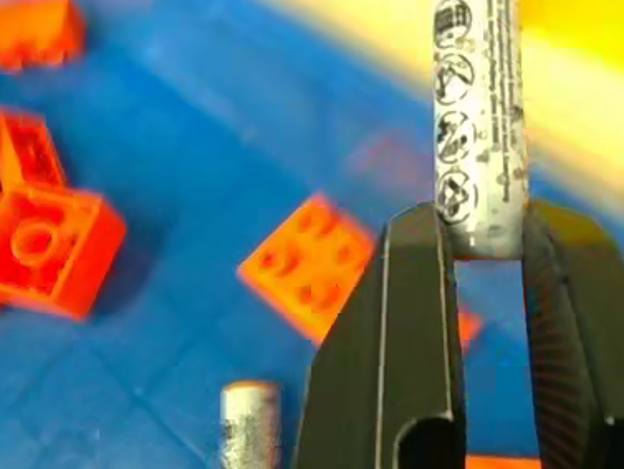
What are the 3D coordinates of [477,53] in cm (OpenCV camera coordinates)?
(2.6, -2.8, 9.9)

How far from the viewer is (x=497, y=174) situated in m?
0.09

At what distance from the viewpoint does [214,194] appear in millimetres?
198

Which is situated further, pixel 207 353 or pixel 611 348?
pixel 207 353

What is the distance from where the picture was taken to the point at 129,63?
22.8 cm

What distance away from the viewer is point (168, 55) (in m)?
0.20

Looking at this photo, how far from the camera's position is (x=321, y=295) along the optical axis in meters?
0.17

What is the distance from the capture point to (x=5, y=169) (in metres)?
0.21

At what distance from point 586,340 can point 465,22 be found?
2.31 inches

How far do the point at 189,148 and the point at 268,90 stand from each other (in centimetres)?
4.7

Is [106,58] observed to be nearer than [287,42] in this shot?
No

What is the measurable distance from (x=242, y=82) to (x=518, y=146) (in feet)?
0.33

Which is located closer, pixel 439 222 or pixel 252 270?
pixel 439 222

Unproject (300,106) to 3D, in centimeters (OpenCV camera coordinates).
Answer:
(-0.3, -3.2, 16.4)

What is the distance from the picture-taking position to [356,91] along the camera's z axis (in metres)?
0.14

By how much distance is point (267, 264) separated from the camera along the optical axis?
18.0 cm

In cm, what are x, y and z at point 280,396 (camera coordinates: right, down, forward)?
(-0.7, 4.0, 16.8)

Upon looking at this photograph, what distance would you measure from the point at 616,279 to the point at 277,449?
111mm

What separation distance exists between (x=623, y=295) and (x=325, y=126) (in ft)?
0.35

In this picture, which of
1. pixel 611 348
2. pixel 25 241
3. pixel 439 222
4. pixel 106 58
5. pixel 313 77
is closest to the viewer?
pixel 611 348

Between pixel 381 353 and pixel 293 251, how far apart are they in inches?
4.50

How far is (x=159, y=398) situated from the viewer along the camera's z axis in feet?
0.58

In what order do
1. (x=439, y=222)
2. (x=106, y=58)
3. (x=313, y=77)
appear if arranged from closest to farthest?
(x=439, y=222), (x=313, y=77), (x=106, y=58)
